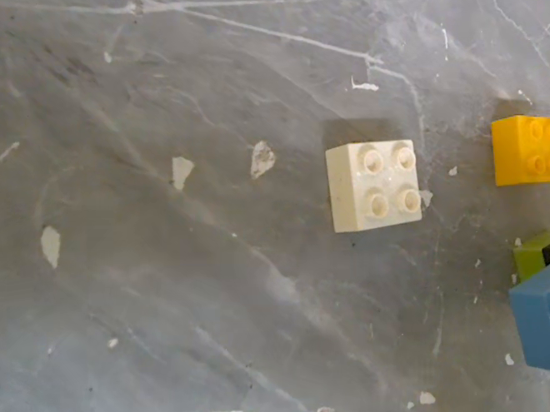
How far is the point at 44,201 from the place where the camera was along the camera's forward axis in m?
0.189

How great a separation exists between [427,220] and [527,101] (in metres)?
0.097

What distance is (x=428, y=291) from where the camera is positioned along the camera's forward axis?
24.5 centimetres

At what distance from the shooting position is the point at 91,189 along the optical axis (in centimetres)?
19.4

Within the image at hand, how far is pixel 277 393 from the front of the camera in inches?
8.45

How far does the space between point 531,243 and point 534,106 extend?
0.239ft

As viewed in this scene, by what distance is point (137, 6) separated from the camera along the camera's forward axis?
0.665 ft

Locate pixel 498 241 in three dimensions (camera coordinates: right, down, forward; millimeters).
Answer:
(114, 17, 266)

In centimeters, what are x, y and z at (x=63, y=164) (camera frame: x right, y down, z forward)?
(-6.1, -1.3, 19.1)

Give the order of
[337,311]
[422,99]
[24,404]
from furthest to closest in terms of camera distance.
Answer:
[422,99] > [337,311] > [24,404]

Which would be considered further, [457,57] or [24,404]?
[457,57]

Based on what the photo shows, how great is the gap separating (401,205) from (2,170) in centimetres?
12.9

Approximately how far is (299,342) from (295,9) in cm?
12.3

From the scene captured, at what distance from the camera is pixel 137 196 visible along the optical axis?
0.199 meters

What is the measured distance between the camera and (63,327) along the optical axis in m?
0.189

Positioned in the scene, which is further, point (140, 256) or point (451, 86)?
point (451, 86)

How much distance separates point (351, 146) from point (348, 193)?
0.017 meters

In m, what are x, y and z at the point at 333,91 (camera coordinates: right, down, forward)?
(0.026, -0.045, 0.232)

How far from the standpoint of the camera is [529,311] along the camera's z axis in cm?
20.8

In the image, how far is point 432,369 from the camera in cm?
24.4

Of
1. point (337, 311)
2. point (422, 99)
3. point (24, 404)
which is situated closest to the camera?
point (24, 404)

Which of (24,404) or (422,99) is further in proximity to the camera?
(422,99)

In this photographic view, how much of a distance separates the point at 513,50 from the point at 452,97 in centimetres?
5.6
